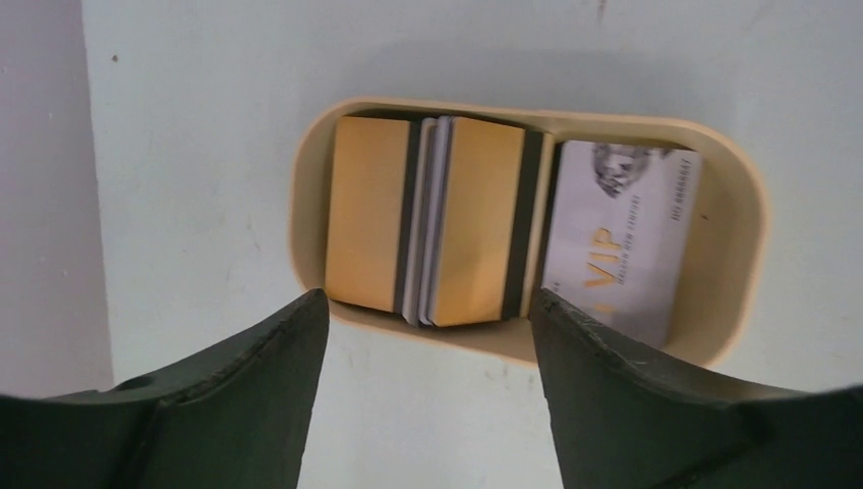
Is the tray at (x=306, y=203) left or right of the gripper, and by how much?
Left by 0.058 meters.

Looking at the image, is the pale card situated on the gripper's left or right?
Right.

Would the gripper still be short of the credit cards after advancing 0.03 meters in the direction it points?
Yes.

